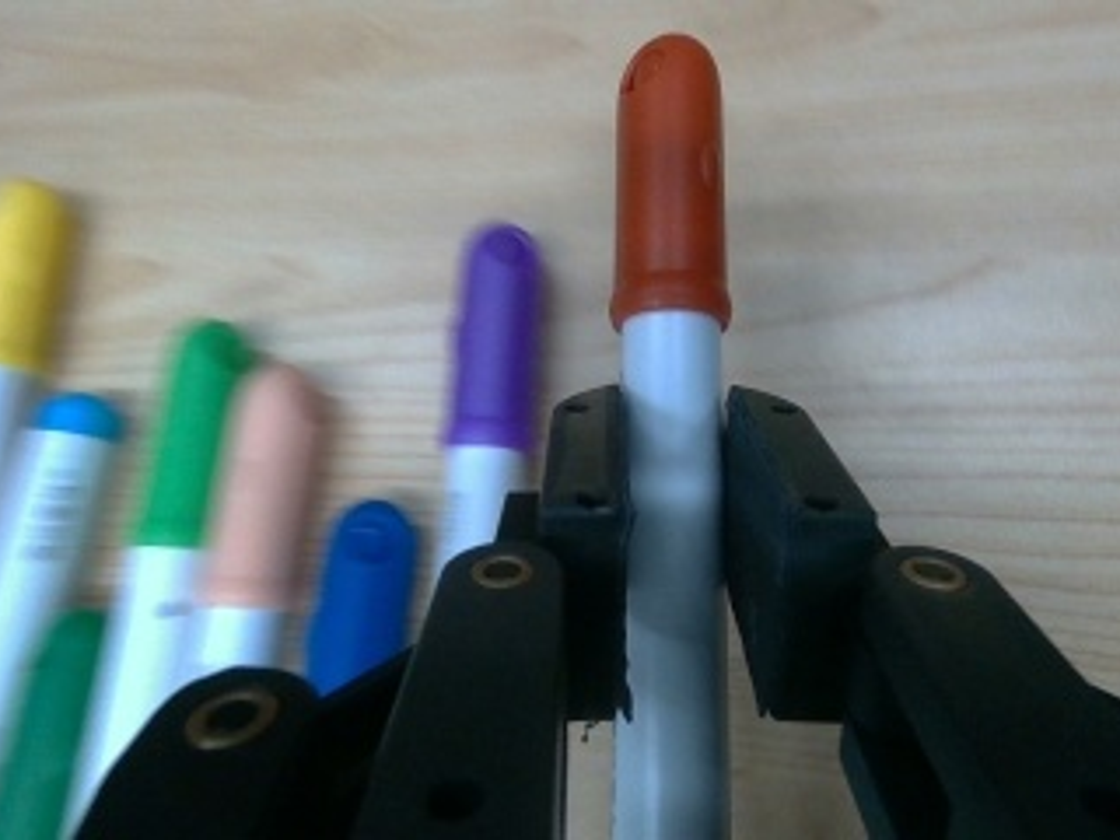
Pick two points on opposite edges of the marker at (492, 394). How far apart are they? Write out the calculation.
Real size ≈ 1.5 cm
Edges: (452, 392), (532, 396)
Size in pixels = √((532 - 452)² + (396 - 392)²) = 80 px
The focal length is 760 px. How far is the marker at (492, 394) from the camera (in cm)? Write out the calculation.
Depth = focal length × real size / size in pixels = 760 × 1.5 / 80 = 14.2 cm
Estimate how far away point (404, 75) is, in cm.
18.3
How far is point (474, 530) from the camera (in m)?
0.13
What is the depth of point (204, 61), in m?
0.20
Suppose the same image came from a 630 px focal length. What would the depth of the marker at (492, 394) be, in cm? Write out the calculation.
Depth = focal length × real size / size in pixels = 630 × 1.5 / 80 = 11.8 cm
